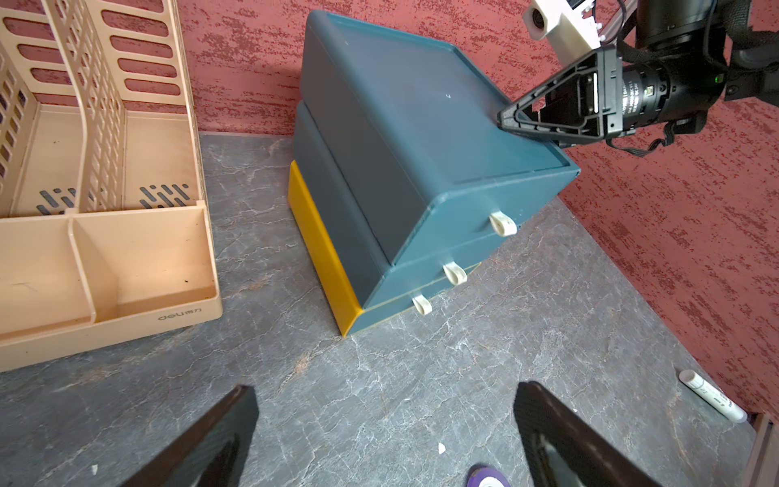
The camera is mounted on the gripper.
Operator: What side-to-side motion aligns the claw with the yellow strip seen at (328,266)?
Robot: Left 0.06 m
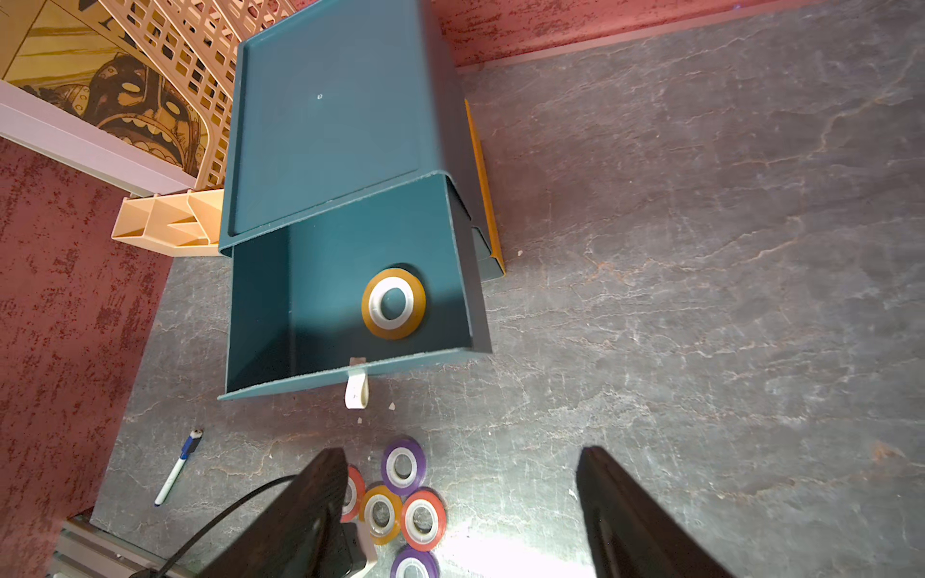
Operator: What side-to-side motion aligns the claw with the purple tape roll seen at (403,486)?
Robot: Left 0.06 m
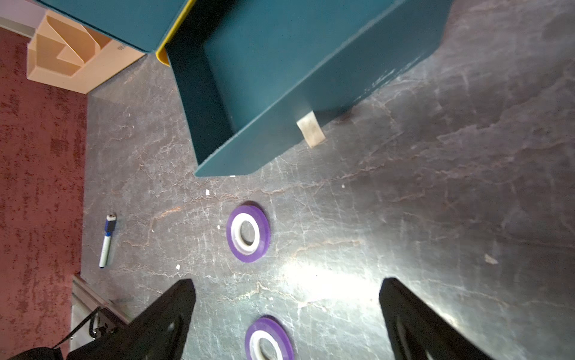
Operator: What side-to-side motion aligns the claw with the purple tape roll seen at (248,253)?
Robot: Left 0.04 m
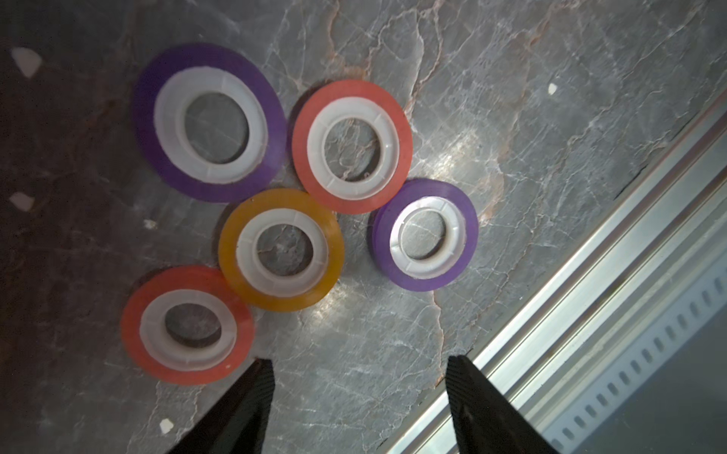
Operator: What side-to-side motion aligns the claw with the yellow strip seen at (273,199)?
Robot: Left 0.04 m
